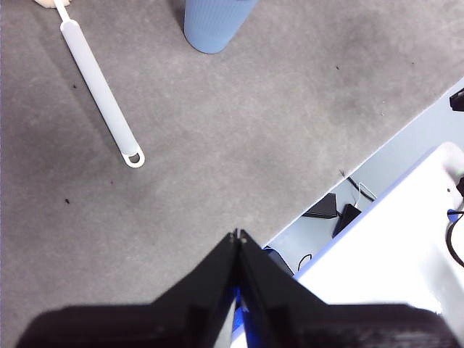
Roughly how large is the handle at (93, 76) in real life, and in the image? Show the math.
Actual span ~ 16.8 cm
Endpoints: (65, 20), (138, 166)
Span in the image = sqrt((138 - 65)**2 + (166 - 20)**2) = 163 px
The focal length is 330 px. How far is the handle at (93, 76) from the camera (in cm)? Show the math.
Depth = focal length * actual span / span in the image = 330 * 16.8 / 163 = 34.0 cm
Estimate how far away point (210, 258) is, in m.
0.104
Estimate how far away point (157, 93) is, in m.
0.376
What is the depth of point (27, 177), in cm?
30.7
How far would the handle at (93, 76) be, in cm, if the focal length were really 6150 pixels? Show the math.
Depth = focal length * actual span / span in the image = 6150 * 16.8 / 163 = 633.9 cm
